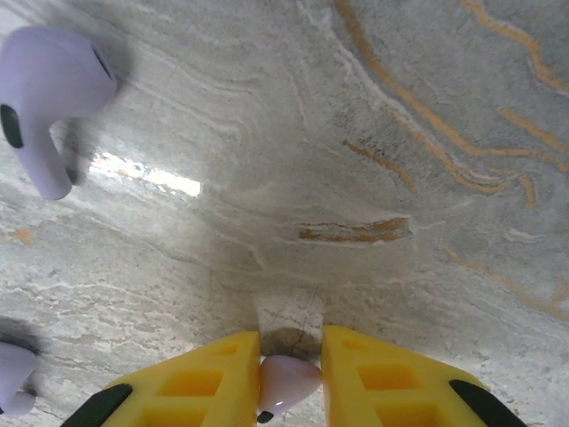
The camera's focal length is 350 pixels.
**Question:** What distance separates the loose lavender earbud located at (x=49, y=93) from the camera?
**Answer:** 55 mm

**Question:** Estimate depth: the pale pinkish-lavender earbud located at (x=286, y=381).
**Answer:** 91 mm

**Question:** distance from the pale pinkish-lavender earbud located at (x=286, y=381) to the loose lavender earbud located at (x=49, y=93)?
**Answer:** 82 mm

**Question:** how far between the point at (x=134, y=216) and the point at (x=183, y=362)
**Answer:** 33 mm

